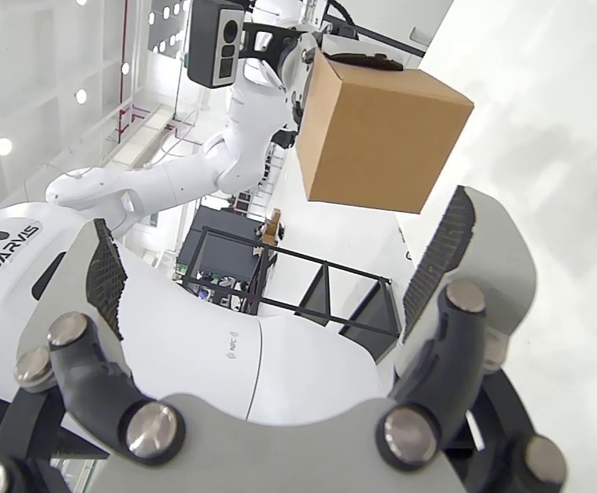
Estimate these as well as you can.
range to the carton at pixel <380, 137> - 19 centimetres
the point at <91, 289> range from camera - 9 centimetres
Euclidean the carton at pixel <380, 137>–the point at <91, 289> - 16 centimetres
